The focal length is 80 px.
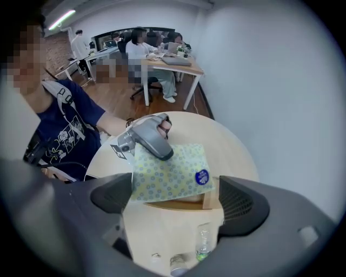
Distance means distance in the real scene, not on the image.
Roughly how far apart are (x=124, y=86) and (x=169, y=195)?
2197mm

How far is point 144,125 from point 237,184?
143 mm

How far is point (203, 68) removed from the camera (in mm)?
1707

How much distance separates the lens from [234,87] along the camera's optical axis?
97.4 centimetres

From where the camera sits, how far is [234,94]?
0.986 meters

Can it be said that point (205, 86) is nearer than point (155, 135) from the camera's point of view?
No

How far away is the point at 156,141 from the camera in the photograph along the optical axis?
12.4 cm

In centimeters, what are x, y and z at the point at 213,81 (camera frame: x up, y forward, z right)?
(114.1, 139.2, 81.8)

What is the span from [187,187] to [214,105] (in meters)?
1.623

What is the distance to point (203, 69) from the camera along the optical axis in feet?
5.467

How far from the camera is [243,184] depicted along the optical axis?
3.6 cm

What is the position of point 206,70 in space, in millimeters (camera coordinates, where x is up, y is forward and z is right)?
(1623, 1573, 808)

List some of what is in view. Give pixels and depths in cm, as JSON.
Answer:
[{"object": "box", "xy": [178, 204], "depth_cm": 22.0}, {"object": "pack", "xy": [167, 173], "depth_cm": 11.7}]

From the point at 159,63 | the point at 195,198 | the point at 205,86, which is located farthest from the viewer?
the point at 205,86

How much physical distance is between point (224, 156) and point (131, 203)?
47.4 cm

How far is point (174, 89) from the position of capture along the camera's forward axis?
4.345 feet

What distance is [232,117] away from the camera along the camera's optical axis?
3.379 feet

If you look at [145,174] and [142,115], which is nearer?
[145,174]
